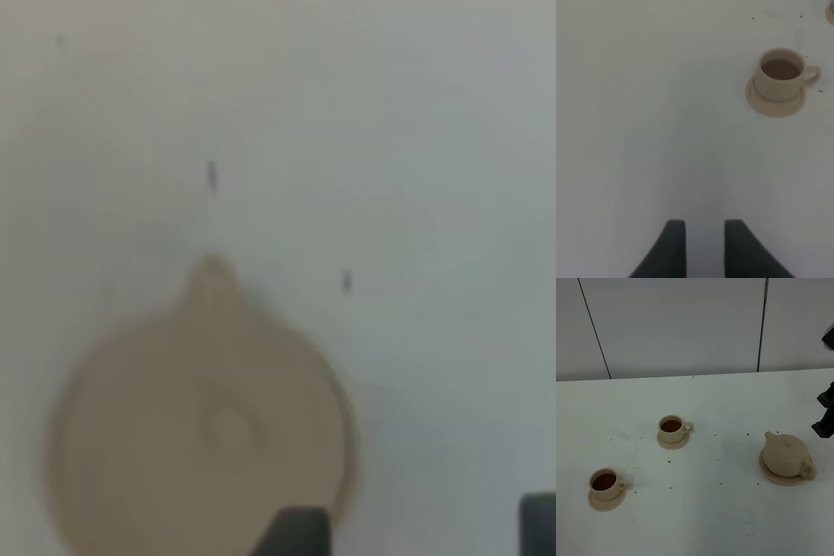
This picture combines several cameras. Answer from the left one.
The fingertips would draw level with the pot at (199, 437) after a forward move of 193 mm.
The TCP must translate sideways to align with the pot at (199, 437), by 70 mm left.
